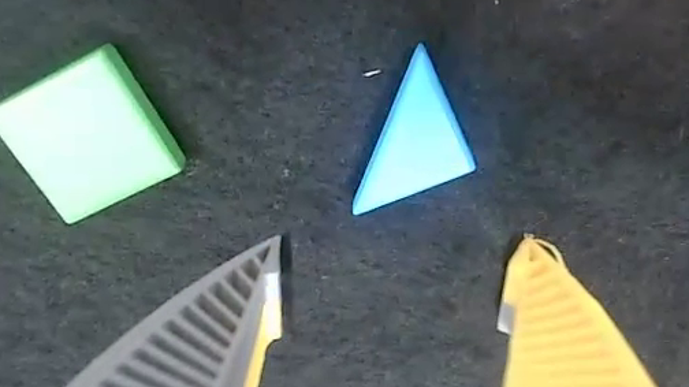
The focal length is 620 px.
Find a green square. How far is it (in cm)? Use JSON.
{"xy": [85, 133], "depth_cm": 15.7}
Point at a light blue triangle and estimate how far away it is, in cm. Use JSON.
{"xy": [414, 136], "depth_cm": 15.7}
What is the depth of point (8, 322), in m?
0.199
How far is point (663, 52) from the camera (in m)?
0.152
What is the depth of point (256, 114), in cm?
16.4
